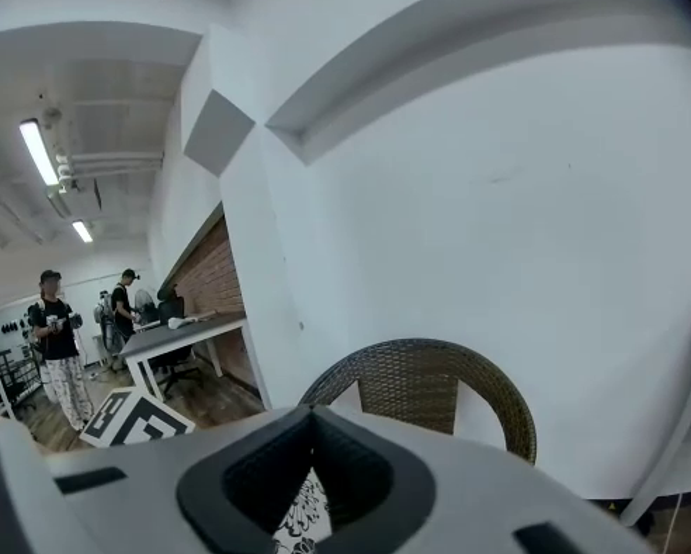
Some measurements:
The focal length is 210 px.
Input: Figure out whether the spot at pixel <448, 326> or the spot at pixel <200, 305> is nearer the camera.
Output: The spot at pixel <448, 326>.
Input: Could you estimate how far the spot at pixel <243, 355> is from the camera? No need to be exact.
Output: 147 cm.
Input: Which is closest to the camera between the spot at pixel <139, 249> and the spot at pixel <410, 317>?
Output: The spot at pixel <410, 317>.
Input: Along the viewing direction, how far away is the spot at pixel <474, 198>? No need to be exact.
Output: 49 cm.
